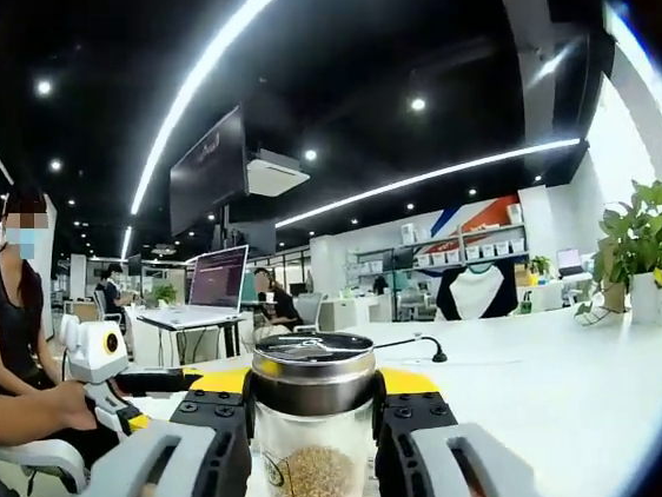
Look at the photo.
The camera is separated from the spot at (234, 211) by 4.72 m.
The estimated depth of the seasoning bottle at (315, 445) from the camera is 0.07 m.
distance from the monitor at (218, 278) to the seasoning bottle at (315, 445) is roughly 0.88 m
